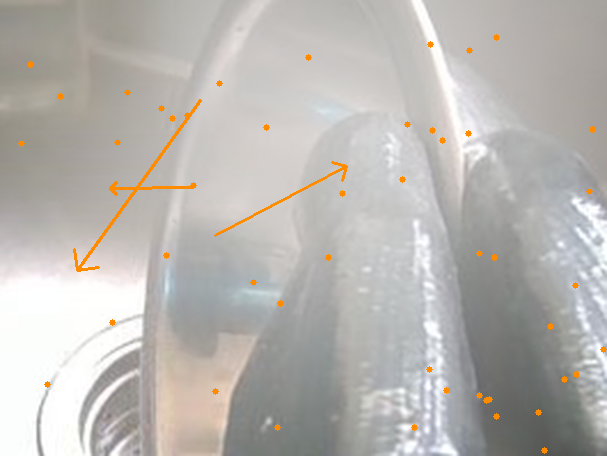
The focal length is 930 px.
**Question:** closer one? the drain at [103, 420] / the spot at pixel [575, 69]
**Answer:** drain at [103, 420]

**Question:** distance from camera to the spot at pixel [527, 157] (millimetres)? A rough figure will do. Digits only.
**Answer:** 79

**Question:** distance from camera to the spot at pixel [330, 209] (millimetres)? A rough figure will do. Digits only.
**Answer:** 74

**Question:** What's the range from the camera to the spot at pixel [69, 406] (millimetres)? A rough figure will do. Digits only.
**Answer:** 380

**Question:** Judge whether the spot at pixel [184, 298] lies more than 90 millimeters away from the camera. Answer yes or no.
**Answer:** Yes

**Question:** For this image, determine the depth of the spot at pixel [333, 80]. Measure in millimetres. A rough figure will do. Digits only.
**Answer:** 159

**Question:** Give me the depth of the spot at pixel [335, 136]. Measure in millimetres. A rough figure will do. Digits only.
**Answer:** 88

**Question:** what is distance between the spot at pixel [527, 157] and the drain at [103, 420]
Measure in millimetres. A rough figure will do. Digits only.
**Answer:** 329

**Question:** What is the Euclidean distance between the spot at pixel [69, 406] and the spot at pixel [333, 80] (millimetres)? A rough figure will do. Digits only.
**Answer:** 261

